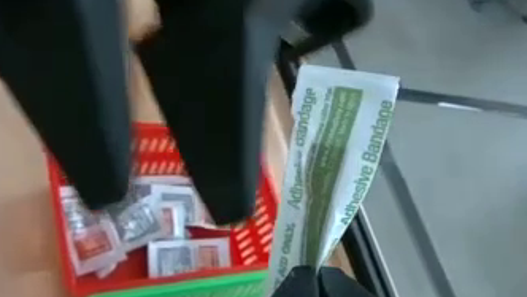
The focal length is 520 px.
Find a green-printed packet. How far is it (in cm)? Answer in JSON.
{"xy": [311, 248], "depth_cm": 11.0}
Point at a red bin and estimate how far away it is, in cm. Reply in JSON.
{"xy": [172, 248], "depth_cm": 36.5}
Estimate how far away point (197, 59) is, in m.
0.148
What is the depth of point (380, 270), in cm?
45.0
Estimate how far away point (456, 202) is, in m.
2.043
